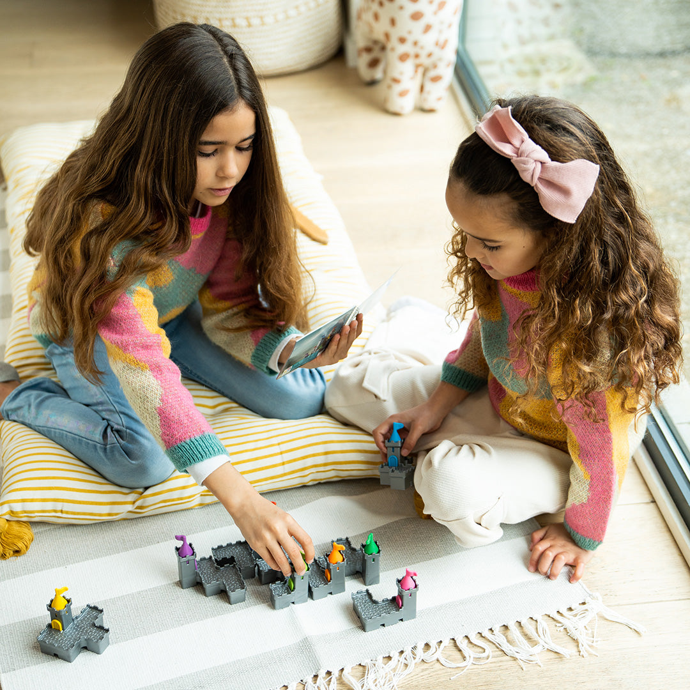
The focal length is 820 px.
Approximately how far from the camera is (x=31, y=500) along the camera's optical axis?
1.21 m

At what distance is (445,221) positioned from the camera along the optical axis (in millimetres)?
2084

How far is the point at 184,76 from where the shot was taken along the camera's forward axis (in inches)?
40.7

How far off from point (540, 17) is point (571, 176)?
4.99 ft

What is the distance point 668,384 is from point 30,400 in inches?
38.7

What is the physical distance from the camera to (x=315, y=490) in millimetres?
1333

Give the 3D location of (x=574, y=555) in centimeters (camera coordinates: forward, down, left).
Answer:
(119, 31, -34)

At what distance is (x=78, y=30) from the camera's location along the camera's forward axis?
312 centimetres

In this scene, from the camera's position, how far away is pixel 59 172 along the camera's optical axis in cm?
124

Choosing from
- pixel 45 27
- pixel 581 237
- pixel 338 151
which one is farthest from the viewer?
pixel 45 27

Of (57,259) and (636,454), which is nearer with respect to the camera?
(57,259)

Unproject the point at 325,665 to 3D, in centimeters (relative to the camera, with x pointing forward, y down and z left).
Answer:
(107, 42, 3)

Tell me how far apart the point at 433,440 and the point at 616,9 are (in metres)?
1.13

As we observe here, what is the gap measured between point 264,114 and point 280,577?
655 mm

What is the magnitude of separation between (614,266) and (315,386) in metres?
0.61

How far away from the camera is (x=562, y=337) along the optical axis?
1037mm

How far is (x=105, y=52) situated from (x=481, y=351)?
88.4 inches

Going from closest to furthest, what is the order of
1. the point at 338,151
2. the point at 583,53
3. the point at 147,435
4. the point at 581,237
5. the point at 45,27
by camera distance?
the point at 581,237 → the point at 147,435 → the point at 583,53 → the point at 338,151 → the point at 45,27

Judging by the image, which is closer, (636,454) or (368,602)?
(368,602)

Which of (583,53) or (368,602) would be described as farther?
(583,53)

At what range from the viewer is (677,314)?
108 centimetres

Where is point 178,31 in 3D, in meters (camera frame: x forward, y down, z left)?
(1.06, -0.41, 0.22)

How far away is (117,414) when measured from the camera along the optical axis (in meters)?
1.28
